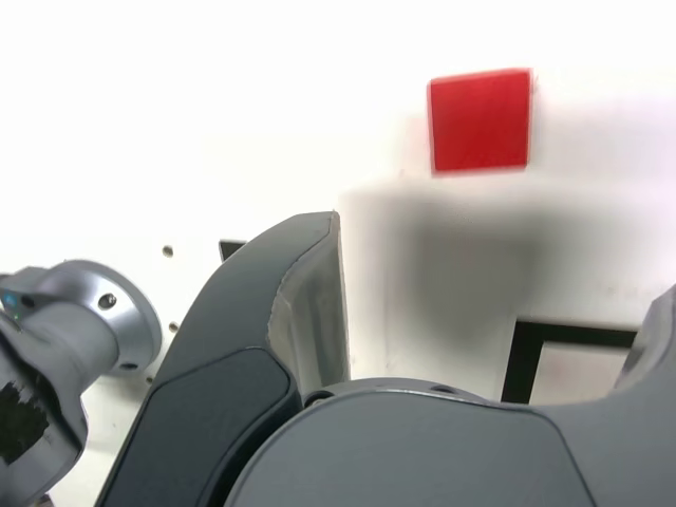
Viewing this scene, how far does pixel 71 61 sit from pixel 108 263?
136 mm

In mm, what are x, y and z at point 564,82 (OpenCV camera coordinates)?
(108, -81, 192)

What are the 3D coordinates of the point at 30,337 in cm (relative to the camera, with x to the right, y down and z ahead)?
(-18.8, 5.2, 25.2)

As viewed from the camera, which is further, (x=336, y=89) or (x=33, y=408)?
(x=33, y=408)

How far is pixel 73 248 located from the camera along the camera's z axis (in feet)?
0.996

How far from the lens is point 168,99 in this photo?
0.779ft

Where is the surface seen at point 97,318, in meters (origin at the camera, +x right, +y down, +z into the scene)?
(-0.170, 0.046, 0.294)

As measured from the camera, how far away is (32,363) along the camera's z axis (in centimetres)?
24.4

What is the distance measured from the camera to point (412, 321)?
268mm

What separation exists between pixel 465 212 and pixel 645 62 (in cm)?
10.2

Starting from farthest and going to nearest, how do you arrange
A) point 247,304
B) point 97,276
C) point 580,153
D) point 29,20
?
point 97,276 → point 29,20 → point 580,153 → point 247,304

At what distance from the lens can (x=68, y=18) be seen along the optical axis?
0.229 m

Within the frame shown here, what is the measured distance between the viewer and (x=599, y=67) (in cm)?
18.6

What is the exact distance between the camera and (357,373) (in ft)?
0.975

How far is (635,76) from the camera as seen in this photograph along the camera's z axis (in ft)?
0.607

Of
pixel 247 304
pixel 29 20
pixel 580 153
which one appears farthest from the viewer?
pixel 29 20

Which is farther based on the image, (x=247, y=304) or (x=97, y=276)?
(x=97, y=276)

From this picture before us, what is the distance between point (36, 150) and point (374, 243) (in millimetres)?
233

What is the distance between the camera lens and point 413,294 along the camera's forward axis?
0.259 metres

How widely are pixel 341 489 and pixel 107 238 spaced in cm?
29.4

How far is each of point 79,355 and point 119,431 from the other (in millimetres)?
164

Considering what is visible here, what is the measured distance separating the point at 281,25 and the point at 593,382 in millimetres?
279

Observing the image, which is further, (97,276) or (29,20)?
(97,276)
